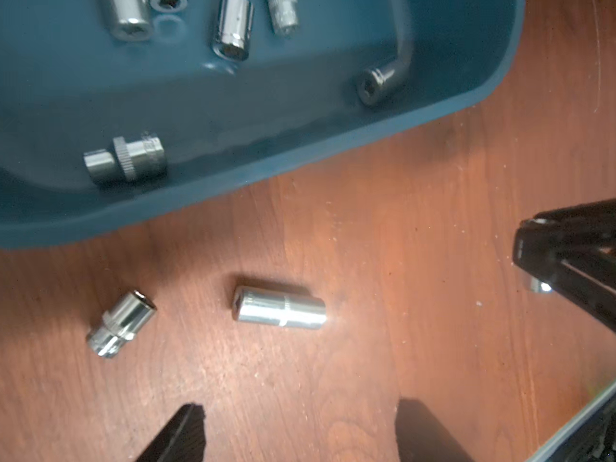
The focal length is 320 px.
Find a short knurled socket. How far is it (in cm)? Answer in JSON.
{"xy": [132, 311], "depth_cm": 13.6}
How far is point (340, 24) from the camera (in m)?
0.180
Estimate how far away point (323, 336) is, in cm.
19.4
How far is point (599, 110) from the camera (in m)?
0.305
